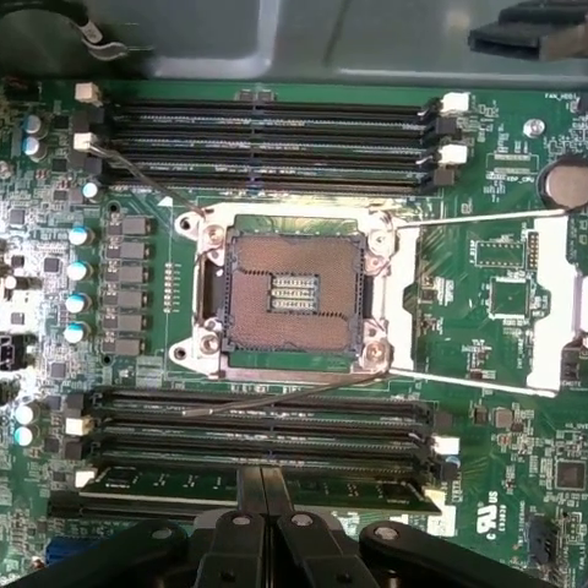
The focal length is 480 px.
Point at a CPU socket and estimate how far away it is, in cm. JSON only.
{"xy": [276, 290], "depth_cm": 20.8}
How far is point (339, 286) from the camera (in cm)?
20.6
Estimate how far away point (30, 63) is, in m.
0.203
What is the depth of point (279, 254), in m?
0.207
